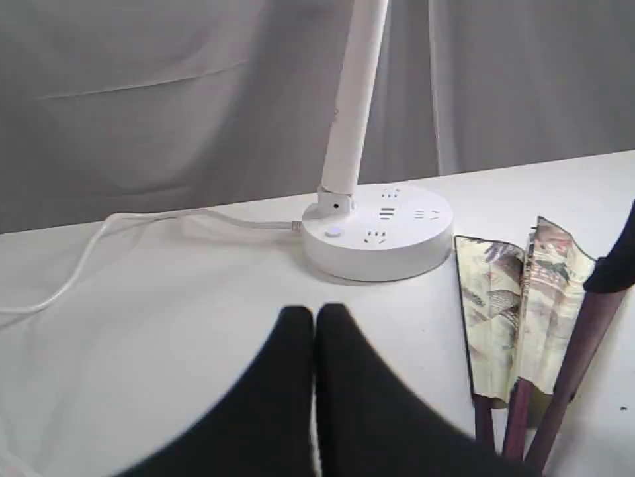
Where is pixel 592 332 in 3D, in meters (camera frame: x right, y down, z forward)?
(0.194, 0.066, 0.433)

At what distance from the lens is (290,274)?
54.9 cm

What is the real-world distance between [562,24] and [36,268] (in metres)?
1.15

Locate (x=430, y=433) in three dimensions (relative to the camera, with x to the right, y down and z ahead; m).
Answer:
(0.013, 0.023, 0.072)

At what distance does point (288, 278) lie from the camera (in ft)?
1.78

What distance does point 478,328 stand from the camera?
0.46 meters

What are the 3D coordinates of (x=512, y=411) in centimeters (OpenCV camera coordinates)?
(12.0, 10.6, 37.8)

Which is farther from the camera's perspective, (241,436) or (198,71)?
(198,71)

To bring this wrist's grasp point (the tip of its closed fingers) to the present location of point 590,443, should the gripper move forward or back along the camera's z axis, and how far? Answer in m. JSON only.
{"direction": "forward", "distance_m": 0.231}

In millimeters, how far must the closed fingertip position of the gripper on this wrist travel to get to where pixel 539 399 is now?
308

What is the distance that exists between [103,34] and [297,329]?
1.24 metres

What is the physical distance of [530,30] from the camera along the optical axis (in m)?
1.25

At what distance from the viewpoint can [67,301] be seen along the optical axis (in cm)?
53.5

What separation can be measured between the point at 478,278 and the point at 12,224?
44.89 inches

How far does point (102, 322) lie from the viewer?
0.50 metres

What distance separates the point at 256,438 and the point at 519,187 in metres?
0.64

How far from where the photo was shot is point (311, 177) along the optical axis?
1.32m

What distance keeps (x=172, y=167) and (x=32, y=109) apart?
30.5cm

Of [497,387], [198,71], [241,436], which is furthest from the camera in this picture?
[198,71]

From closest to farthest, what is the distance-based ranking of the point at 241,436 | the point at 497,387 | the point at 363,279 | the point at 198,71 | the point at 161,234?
the point at 241,436, the point at 497,387, the point at 363,279, the point at 161,234, the point at 198,71

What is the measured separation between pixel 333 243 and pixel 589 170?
1.124 feet

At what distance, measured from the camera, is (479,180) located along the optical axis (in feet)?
2.29

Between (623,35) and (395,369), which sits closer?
(395,369)

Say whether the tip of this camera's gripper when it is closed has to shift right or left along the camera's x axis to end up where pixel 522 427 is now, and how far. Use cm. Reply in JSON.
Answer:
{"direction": "right", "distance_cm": 12.2}

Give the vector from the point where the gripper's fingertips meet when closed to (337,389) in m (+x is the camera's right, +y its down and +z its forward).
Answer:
(0.003, -0.001, -0.038)

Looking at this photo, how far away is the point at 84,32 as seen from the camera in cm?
117.7

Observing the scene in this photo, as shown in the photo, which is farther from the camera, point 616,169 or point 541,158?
point 541,158
